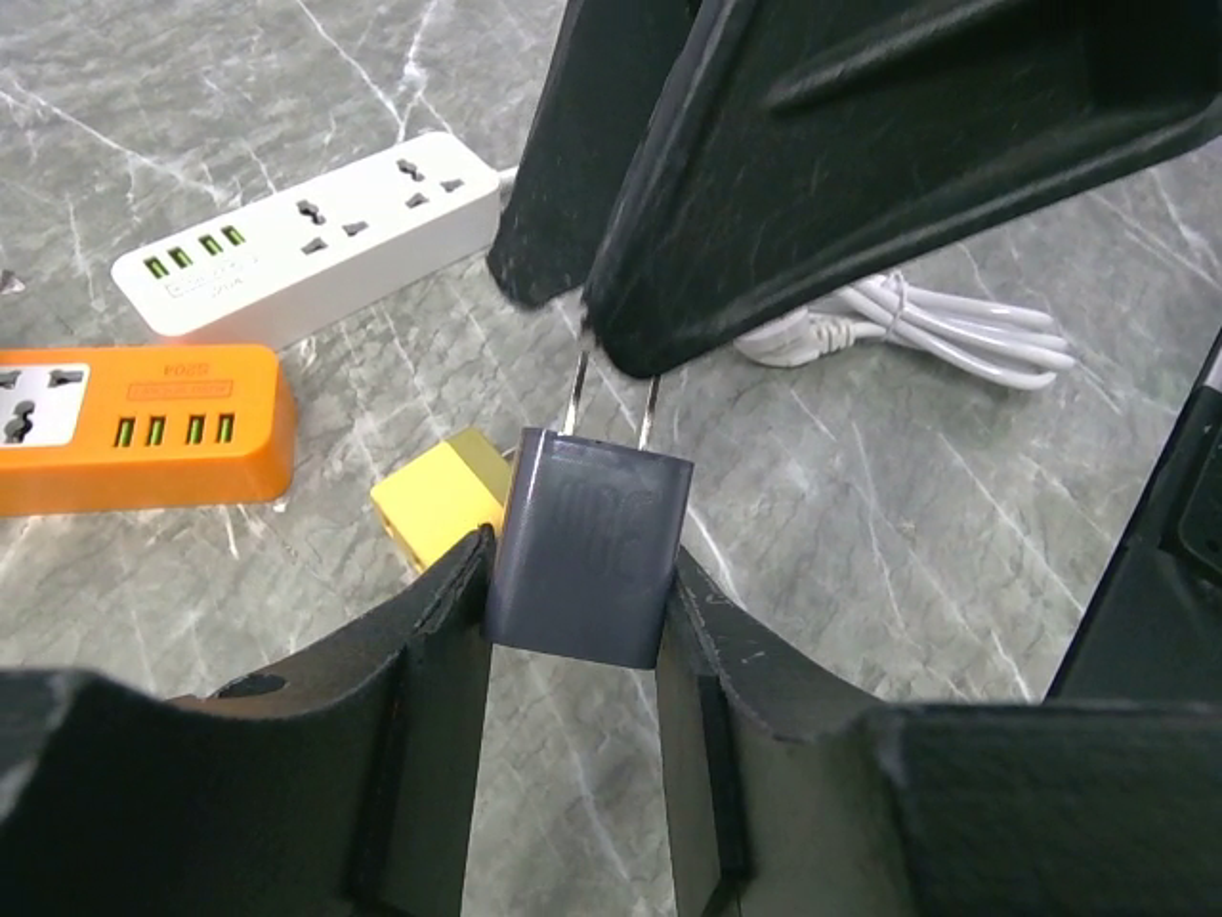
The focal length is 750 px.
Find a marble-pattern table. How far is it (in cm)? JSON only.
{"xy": [917, 497], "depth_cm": 31.4}
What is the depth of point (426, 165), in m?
0.336
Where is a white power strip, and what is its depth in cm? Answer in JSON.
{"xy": [306, 230], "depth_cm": 30.4}
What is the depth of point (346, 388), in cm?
30.3
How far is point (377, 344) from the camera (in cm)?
31.7
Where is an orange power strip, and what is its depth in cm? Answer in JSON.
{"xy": [144, 430], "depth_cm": 24.7}
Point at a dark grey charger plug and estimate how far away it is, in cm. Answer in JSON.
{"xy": [583, 545], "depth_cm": 11.4}
